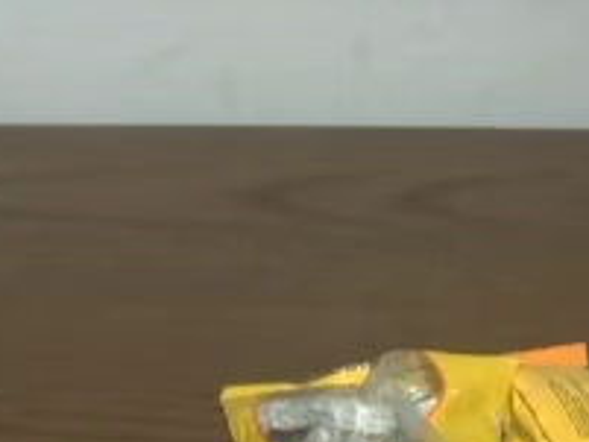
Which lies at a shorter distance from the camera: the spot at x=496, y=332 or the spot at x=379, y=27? the spot at x=496, y=332
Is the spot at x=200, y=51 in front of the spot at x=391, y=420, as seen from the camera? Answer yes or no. no
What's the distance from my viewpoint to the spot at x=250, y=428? 323 millimeters
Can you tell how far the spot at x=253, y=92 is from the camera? 613 millimeters
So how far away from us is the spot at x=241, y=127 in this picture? 616 millimeters
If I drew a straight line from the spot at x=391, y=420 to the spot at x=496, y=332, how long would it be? 132 millimeters
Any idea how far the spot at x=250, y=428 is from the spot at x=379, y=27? 333 millimeters
